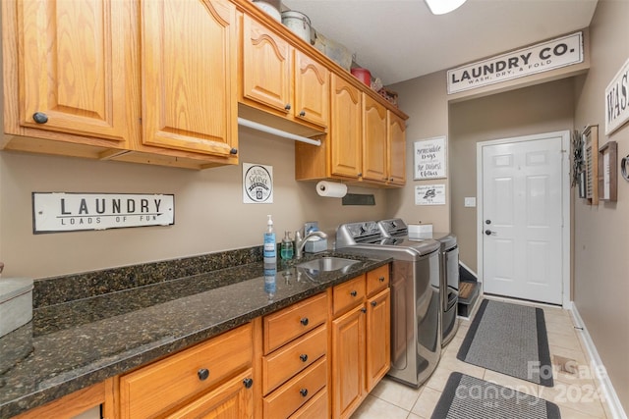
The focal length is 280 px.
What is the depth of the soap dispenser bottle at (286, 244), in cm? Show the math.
Opposite edges: (286, 231), (286, 261)
Real size ≈ 19.8 cm
Size in pixels = 261 − 231 = 30 px
Depth = focal length × real size ÷ size in pixels = 280 × 19.8 ÷ 30 = 184.8 cm
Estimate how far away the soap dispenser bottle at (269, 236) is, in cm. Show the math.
Opposite edges: (269, 214), (269, 263)
Real size ≈ 28.9 cm
Size in pixels = 263 − 214 = 49 px
Depth = focal length × real size ÷ size in pixels = 280 × 28.9 ÷ 49 = 165.1 cm
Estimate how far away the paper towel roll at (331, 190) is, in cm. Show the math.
Opposite edges: (315, 188), (347, 190)
Real size ≈ 23.0 cm
Size in pixels = √((347 − 315)² + (190 − 188)²) = 32 px
Depth = focal length × real size ÷ size in pixels = 280 × 23.0 ÷ 32 = 201.2 cm
